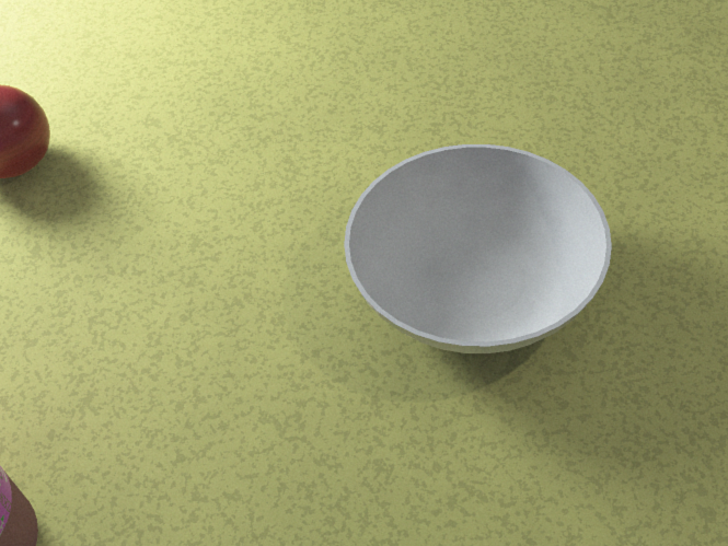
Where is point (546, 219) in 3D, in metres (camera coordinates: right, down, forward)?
(0.120, -0.035, 0.620)

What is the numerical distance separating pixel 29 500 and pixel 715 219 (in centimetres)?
46.5

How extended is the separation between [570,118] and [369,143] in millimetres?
150

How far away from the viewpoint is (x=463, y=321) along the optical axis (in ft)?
1.932

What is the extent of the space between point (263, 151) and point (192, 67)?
120 millimetres

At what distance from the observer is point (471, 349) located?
53.4cm

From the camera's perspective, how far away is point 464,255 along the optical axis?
2.041 feet

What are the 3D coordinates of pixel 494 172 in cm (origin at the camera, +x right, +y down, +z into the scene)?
(8.7, -6.7, 63.2)

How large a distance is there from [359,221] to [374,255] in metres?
0.024

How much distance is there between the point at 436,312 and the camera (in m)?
0.595

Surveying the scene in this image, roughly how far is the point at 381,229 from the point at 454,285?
0.060 m

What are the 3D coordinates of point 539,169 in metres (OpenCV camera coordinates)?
(0.114, -0.068, 0.618)

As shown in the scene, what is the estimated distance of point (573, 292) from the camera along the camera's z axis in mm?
579

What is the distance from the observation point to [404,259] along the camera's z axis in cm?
62.0

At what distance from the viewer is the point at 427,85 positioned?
73.6cm

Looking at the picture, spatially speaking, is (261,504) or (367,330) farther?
(367,330)

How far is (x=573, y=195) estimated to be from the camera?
1.985 feet

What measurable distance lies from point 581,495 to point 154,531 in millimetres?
235

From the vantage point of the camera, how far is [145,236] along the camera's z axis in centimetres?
65.9
